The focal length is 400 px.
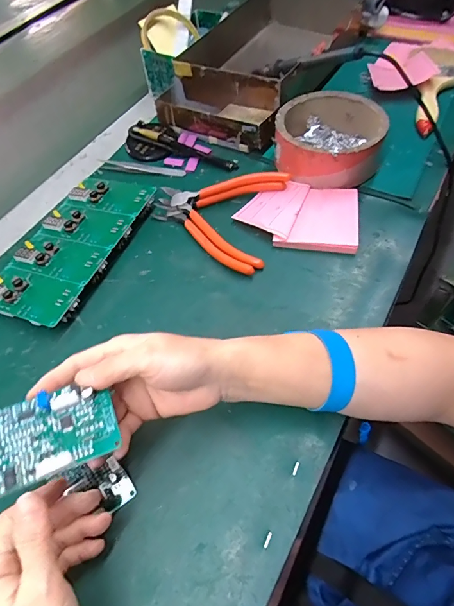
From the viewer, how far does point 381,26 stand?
62.7cm

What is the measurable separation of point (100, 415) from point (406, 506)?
0.347m

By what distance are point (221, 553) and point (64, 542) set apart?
103 millimetres

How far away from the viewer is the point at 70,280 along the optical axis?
390 mm

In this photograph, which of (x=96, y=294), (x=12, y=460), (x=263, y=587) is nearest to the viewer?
(x=12, y=460)

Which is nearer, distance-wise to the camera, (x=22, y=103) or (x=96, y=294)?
(x=96, y=294)

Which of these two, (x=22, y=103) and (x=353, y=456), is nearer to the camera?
(x=353, y=456)

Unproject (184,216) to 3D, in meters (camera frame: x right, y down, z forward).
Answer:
(-0.047, -0.096, 0.440)

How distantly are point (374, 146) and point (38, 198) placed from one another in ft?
1.316

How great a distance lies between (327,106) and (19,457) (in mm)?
484

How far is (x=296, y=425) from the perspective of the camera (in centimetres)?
31.2

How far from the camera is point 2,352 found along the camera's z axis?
0.370 metres

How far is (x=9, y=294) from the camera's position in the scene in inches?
14.98

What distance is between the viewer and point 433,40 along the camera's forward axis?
0.574 metres

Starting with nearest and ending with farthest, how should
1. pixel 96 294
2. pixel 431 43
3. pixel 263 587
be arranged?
pixel 263 587
pixel 96 294
pixel 431 43

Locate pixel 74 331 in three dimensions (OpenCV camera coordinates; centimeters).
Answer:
(-14.6, 2.7, 37.9)

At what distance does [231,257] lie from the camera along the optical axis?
1.320ft

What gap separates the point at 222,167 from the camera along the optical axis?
49.0 centimetres

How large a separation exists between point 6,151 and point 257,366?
1.856 feet

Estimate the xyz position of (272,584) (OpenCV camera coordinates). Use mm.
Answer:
(30, 184, 259)

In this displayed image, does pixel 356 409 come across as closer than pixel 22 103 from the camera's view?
Yes

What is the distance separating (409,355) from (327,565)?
290 mm

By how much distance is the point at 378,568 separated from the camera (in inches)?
15.37
